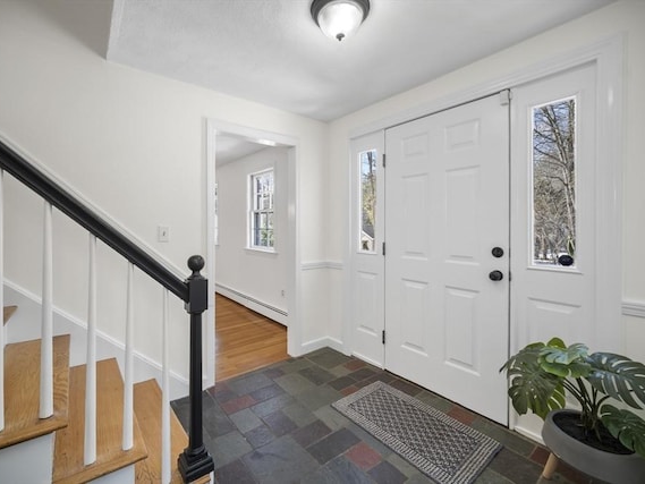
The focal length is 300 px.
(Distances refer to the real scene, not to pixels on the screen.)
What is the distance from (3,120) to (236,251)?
11.6ft

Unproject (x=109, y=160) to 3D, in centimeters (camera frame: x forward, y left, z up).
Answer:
(192, 140, 53)

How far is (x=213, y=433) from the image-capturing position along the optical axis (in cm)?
184

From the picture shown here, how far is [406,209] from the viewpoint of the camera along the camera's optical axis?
8.14ft

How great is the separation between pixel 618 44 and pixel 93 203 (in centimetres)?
291

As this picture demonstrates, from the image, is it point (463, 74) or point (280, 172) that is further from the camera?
point (280, 172)

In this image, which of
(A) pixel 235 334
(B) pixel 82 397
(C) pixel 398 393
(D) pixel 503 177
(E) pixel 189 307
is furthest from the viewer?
(A) pixel 235 334

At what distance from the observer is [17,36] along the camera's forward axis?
5.35ft

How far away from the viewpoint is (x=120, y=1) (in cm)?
142

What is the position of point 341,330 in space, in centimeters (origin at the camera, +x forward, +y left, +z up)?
(306, -19, -89)

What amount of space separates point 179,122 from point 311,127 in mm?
1285

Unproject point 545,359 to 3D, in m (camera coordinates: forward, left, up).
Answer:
(1.36, -0.96, -0.51)

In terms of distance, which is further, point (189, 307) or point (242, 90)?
point (242, 90)

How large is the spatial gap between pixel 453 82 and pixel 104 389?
2877mm

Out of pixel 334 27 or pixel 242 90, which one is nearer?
pixel 334 27

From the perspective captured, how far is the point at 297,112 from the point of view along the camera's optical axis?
2.88 meters

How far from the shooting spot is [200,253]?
2.31 metres

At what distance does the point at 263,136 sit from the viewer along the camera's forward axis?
2674 mm

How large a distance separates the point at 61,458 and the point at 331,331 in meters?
2.36

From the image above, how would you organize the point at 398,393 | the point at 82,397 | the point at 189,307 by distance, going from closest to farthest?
1. the point at 189,307
2. the point at 82,397
3. the point at 398,393

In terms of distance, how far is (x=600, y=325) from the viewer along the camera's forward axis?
1.61m

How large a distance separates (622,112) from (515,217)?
0.67 metres

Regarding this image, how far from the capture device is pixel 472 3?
5.06 feet
